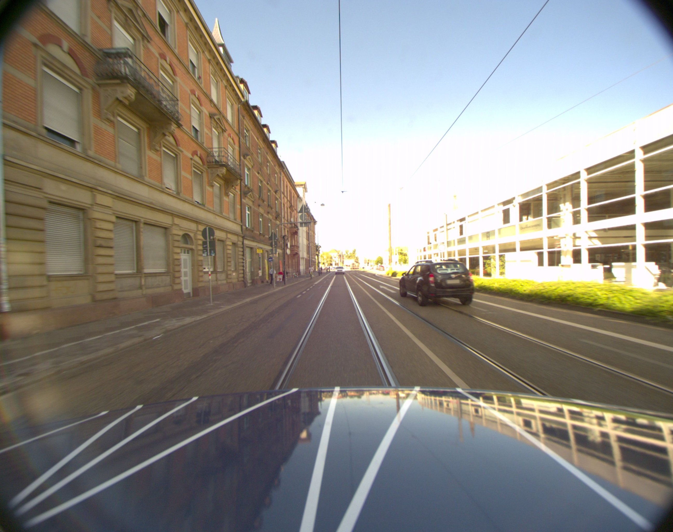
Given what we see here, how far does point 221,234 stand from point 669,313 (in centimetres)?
1818

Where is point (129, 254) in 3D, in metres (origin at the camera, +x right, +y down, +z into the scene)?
(-7.73, -0.52, 8.79)

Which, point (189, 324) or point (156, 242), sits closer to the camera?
point (189, 324)

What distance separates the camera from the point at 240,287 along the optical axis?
691 inches

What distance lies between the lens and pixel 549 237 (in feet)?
47.8

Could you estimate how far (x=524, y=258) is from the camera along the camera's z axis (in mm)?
16525

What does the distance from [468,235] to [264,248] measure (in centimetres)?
1980

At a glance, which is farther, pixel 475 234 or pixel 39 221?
pixel 475 234

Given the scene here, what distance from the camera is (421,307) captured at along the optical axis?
890cm

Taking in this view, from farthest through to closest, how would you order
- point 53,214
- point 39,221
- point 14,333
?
point 53,214 → point 39,221 → point 14,333

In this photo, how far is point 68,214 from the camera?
6821 mm

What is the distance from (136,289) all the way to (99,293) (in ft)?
4.89

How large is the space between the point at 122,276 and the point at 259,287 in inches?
452

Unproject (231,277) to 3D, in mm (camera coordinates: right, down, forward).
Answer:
(-7315, 579, 16263)

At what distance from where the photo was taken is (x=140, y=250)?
8984 mm

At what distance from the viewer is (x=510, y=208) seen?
20.0 m

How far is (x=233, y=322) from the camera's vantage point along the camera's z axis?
7.63 meters

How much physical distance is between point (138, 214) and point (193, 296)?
4911 mm

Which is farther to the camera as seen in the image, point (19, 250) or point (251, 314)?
point (251, 314)

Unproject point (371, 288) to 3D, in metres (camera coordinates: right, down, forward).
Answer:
(2.35, 1.38, 16.64)

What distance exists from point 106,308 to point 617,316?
584 inches

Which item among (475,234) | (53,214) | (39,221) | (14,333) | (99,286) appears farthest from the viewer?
(475,234)

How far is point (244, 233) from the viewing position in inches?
740
